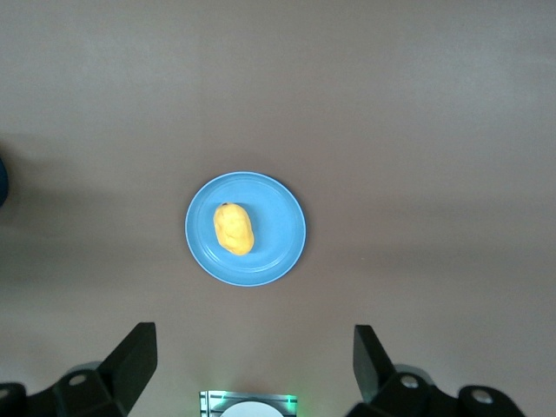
1. Which direction in the camera image, left or right, would you advise sending the gripper so it ends up nearer the potato?
Left.
2. Which direction, right or left, do you sweep the potato to get it closer to the gripper, as the camera sees it?
Right.
